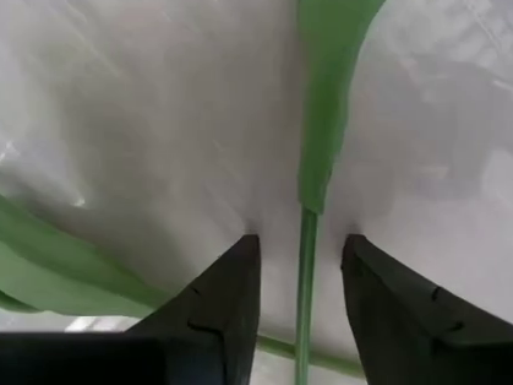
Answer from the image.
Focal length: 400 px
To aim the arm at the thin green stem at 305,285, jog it 0.001 m right and 0.006 m down.
